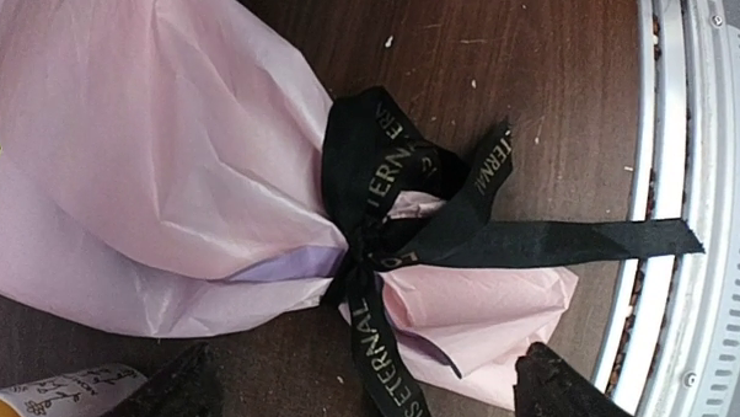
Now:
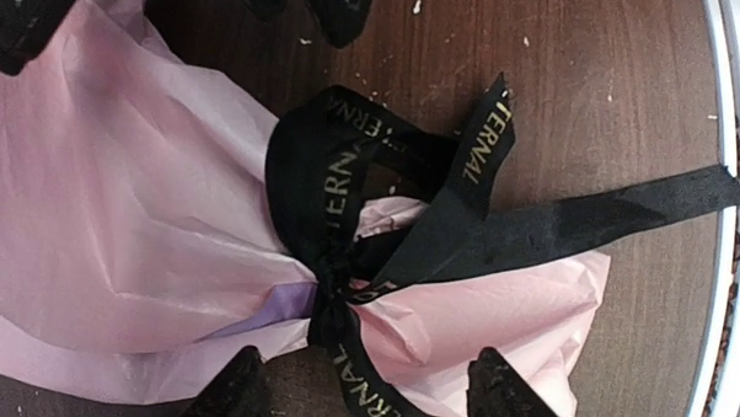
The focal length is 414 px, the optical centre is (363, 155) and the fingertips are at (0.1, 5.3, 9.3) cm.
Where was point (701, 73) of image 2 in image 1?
[624, 130]
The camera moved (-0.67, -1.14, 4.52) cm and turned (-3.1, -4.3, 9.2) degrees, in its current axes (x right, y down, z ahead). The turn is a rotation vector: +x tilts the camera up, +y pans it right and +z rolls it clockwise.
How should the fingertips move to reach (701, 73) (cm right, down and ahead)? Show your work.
In image 1: (624, 130)
Lens distortion: too large to triangulate
Depth by eye ≈ 18.0 cm
Right of the camera ≈ 19.4 cm
Down from the camera ≈ -4.7 cm
Offset = (right, down, depth) − fingertips = (19.4, -4.7, 18.0) − (0.1, 5.3, 9.3) = (19.3, -10.0, 8.7) cm
Between the fingers? no
